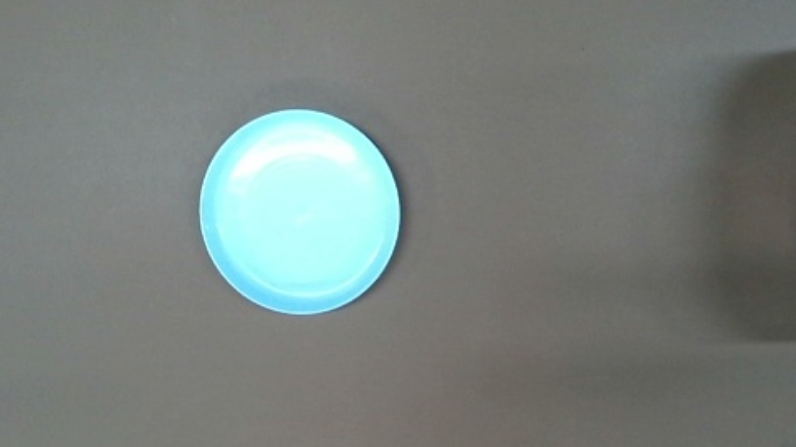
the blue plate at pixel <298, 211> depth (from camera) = 60 centimeters.
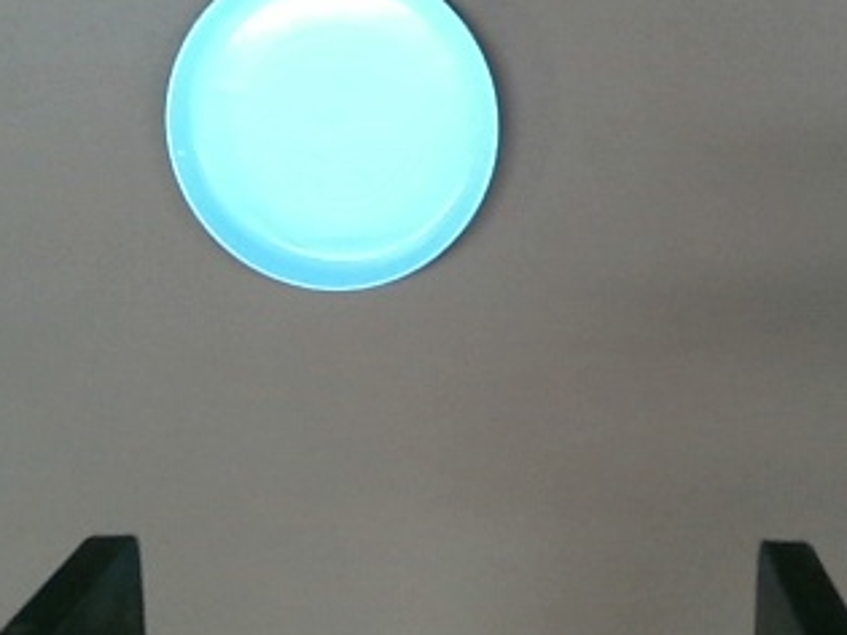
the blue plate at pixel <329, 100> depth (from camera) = 59 centimeters.
